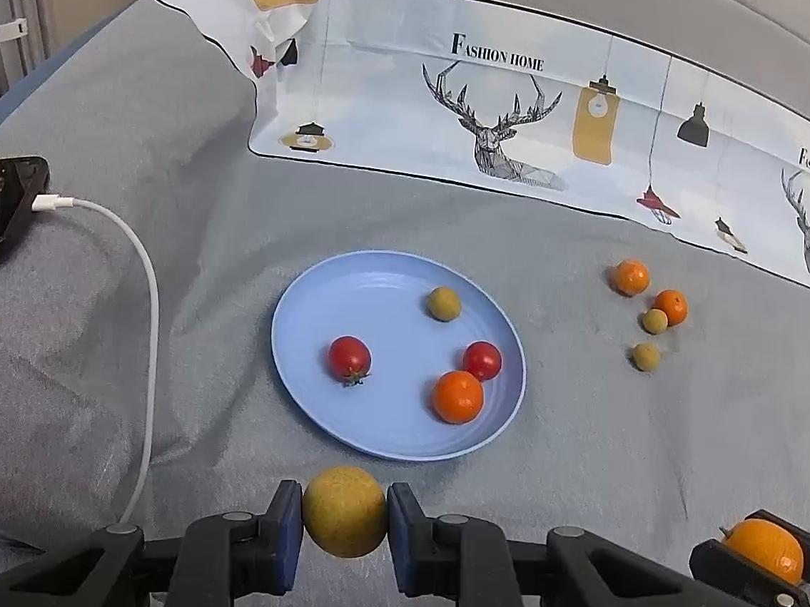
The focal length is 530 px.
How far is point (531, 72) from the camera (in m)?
0.59
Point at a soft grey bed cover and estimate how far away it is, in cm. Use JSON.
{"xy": [612, 461], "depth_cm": 37.9}
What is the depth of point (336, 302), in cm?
42.4
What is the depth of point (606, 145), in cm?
63.2
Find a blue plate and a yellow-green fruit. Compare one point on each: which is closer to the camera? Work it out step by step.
Blue plate: at (291, 347), depth ≈ 38.6 cm
Yellow-green fruit: at (345, 511), depth ≈ 13.2 cm
Compare the depths: 13.2 < 38.6
Closer to the camera: yellow-green fruit
